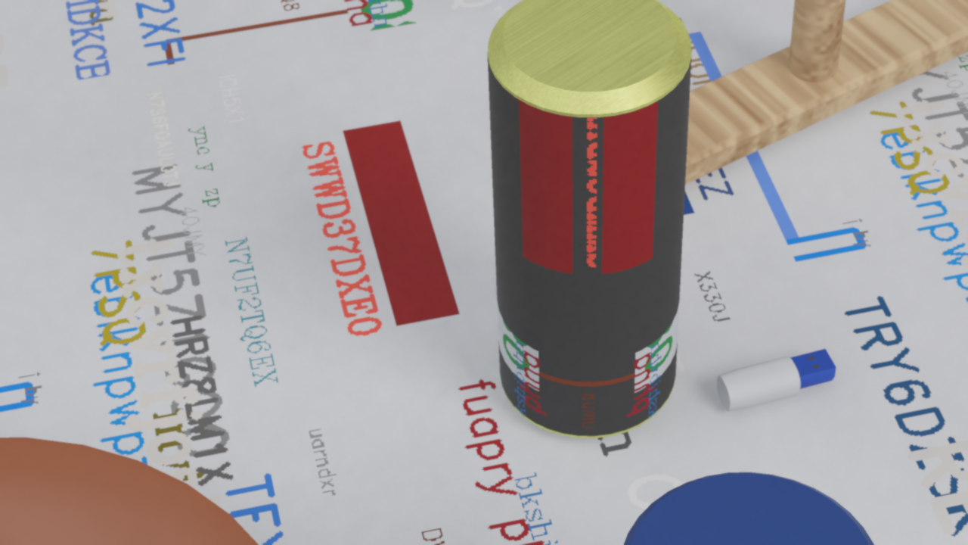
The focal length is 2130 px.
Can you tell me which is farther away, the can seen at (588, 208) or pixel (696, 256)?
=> pixel (696, 256)
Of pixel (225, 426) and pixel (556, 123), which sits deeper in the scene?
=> pixel (225, 426)
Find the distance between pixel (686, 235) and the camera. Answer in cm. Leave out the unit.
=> 69.0
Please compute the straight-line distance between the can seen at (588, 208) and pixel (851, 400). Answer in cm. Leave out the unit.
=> 12.7
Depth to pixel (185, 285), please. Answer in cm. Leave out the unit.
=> 68.1
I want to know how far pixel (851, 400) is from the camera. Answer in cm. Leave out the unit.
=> 63.9
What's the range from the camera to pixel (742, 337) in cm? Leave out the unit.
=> 65.8
